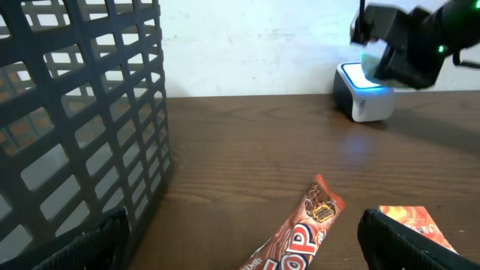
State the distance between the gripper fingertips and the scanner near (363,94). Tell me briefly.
Measured from the fingertips, the scanner near (363,94) is 43.6 cm away.
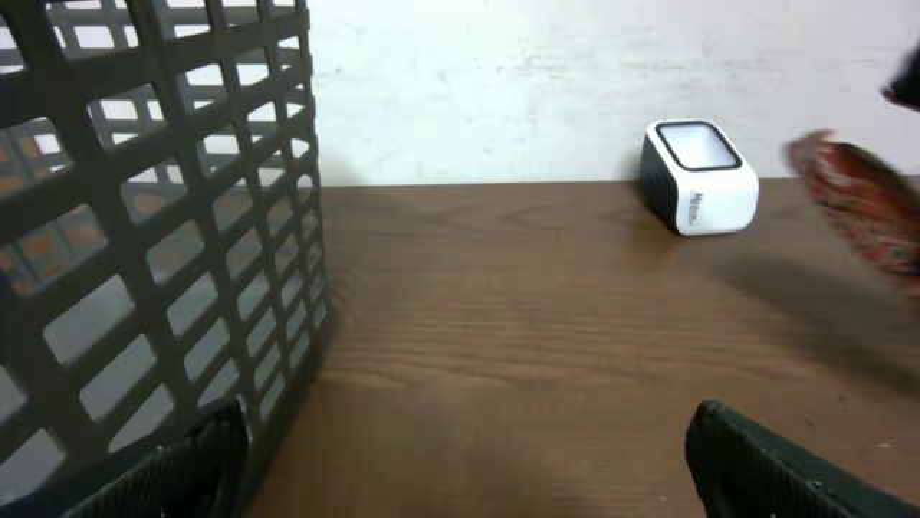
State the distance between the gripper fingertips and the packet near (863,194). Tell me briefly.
Measured from the fingertips, the packet near (863,194) is 28.4 cm away.
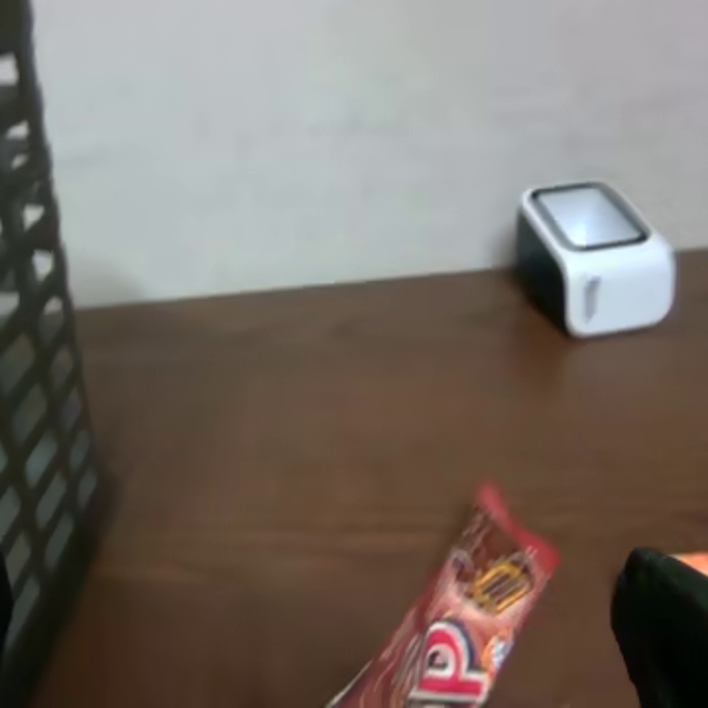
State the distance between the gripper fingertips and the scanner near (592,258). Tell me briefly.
Measured from the fingertips, the scanner near (592,258) is 43.9 cm away.
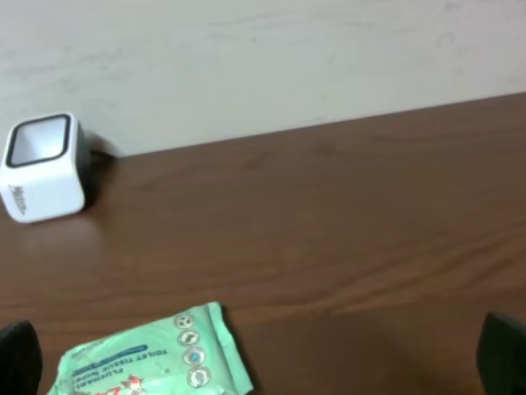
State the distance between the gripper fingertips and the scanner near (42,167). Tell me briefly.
Measured from the fingertips, the scanner near (42,167) is 44.2 cm away.
